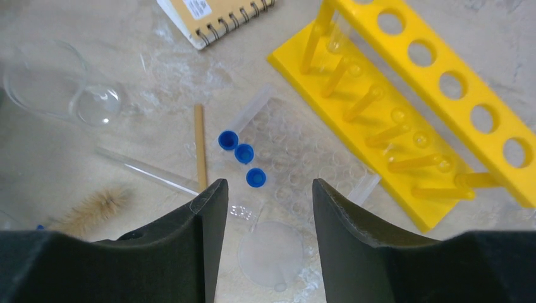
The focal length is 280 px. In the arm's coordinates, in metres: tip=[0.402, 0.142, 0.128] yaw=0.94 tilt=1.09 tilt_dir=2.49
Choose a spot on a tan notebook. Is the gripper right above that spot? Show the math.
Tan notebook: at (205, 19)
Going straight down, the gripper lands at: (265, 194)
Error right in the image ~ -0.061 m
Error up in the image ~ 0.173 m
Image right, in the arm's axes = (cos(yaw), sin(yaw)) = (cos(0.94), sin(0.94)) = (0.590, 0.808)
Image up, in the arm's axes = (-sin(yaw), cos(yaw)) = (-0.808, 0.590)
Move = error right * image right + error up * image up = -0.061 * (0.590, 0.808) + 0.173 * (-0.808, 0.590) = (-0.176, 0.053) m
New position = tip + move = (0.402, 0.142) + (-0.176, 0.053) = (0.226, 0.195) m
Distance to move = sqrt((-0.176)**2 + 0.053**2) = 0.184 m
Lined up (within 0.02 m)? 0.184 >= 0.02, so no
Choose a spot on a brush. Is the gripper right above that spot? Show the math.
Brush: at (101, 205)
Going straight down, the gripper lands at: (265, 194)
Error right in the image ~ -0.141 m
Error up in the image ~ -0.012 m
Image right, in the arm's axes = (cos(yaw), sin(yaw)) = (cos(0.94), sin(0.94)) = (0.590, 0.808)
Image up, in the arm's axes = (-sin(yaw), cos(yaw)) = (-0.808, 0.590)
Move = error right * image right + error up * image up = -0.141 * (0.590, 0.808) + (-0.012) * (-0.808, 0.590) = (-0.073, -0.121) m
New position = tip + move = (0.402, 0.142) + (-0.073, -0.121) = (0.329, 0.021) m
Distance to move = sqrt((-0.073)**2 + (-0.121)**2) = 0.141 m
Lined up (within 0.02 m)? 0.141 >= 0.02, so no
